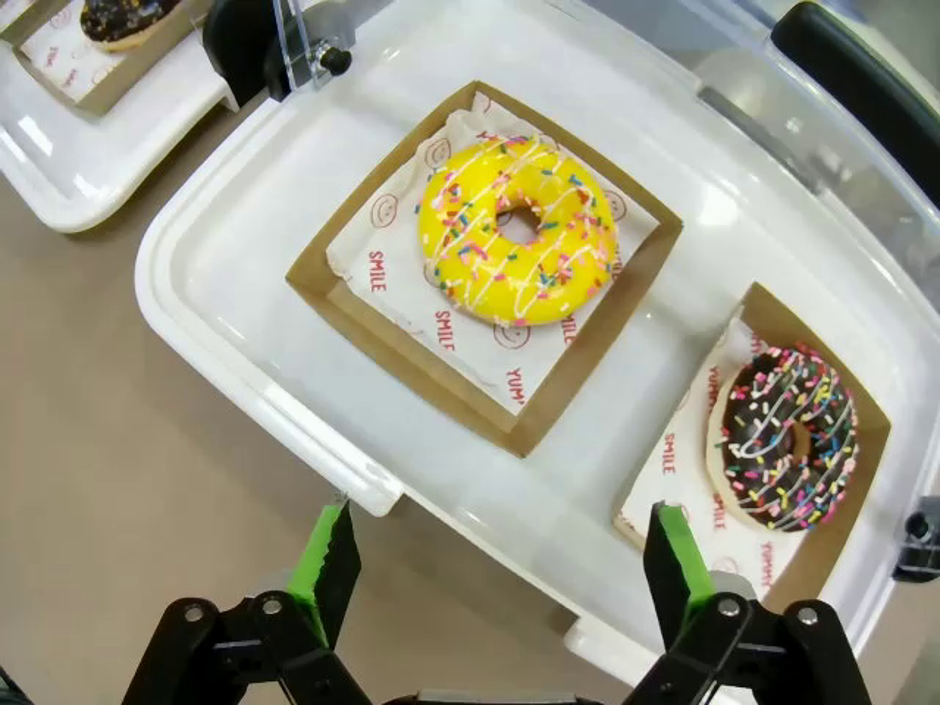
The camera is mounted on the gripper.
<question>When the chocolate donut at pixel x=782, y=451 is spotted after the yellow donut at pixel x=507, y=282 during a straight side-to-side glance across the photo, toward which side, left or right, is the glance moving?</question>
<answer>Right.</answer>
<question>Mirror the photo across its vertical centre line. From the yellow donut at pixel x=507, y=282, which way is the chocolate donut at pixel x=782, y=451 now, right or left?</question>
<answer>Left.</answer>
